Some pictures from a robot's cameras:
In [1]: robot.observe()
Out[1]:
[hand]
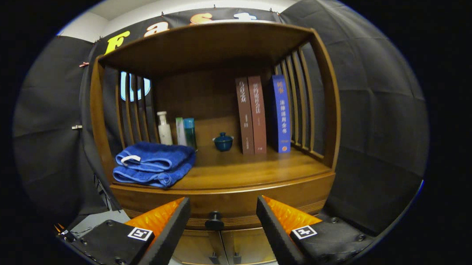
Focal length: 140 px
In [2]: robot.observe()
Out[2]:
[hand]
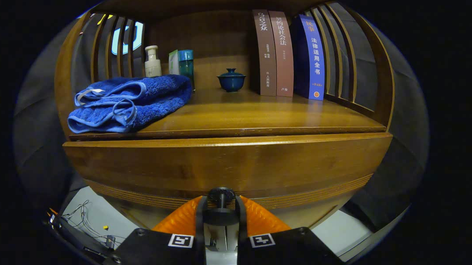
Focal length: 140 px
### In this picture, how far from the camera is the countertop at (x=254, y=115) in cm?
16.2

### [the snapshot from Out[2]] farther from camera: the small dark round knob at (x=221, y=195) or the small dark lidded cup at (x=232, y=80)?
small dark lidded cup

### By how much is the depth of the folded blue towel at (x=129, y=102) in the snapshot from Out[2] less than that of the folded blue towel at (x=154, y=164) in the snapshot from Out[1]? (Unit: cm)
15.6

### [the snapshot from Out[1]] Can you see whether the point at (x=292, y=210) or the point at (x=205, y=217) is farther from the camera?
point at (x=205, y=217)

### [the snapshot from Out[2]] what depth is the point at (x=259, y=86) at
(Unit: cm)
29.6

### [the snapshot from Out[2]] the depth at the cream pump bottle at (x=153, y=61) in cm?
28.4

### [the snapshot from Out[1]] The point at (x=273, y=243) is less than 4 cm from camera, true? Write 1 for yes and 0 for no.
0

